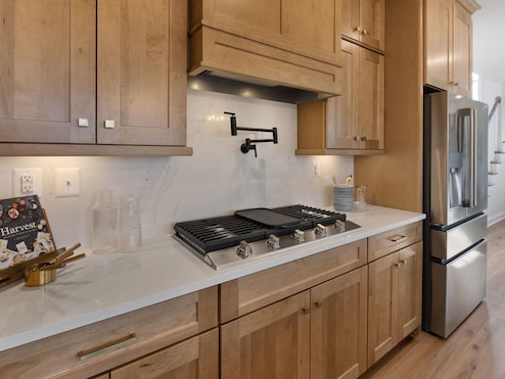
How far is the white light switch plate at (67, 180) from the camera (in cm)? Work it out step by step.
Endpoints: (67, 167), (67, 197)
Real size ≈ 13.3 cm
Apparent size = 197 − 167 = 30 px
Focal length ≈ 290 px
Depth = focal length × real size ÷ apparent size = 290 × 13.3 ÷ 30 = 128.6 cm
